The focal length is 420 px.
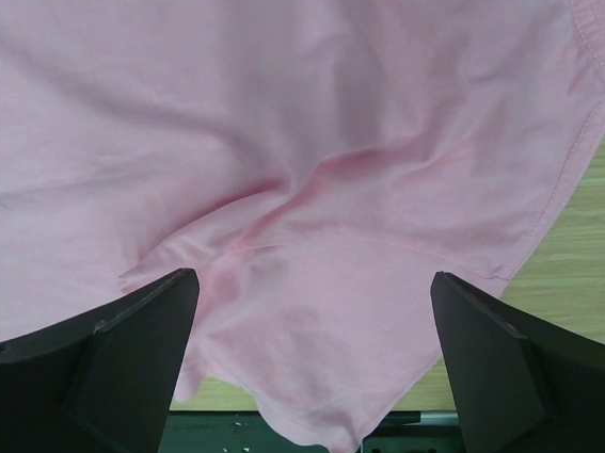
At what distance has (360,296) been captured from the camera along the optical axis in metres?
0.262

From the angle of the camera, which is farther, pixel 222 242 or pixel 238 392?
pixel 238 392

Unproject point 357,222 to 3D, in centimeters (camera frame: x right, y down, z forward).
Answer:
(3.2, -0.2, 24.1)

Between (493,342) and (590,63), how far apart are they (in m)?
0.173

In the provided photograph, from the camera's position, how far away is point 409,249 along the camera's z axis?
24.5 cm

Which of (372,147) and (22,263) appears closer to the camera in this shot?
(372,147)

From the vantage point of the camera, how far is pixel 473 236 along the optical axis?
0.236m

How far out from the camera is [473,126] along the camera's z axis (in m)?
0.212

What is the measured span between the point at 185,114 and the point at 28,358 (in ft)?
0.600

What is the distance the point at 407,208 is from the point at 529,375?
163 mm

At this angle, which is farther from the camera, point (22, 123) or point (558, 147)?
point (22, 123)

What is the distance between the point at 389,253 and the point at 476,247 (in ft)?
0.164

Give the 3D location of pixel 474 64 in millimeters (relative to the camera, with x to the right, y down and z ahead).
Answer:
(84, -80, 201)

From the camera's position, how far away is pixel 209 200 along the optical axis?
0.810 ft

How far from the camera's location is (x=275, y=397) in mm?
304

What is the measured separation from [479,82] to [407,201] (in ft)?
0.234

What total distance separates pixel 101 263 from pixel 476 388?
24.3 centimetres

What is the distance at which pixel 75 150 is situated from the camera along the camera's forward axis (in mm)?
244

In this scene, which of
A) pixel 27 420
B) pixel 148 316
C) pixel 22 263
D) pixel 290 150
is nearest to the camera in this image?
pixel 27 420

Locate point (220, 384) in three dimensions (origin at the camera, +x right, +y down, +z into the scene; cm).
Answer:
(-6.0, 11.5, 30.6)

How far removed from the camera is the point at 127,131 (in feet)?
0.772

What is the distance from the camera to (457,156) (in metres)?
0.220

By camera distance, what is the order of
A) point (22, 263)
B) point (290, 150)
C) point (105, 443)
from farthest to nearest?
point (22, 263) > point (290, 150) > point (105, 443)
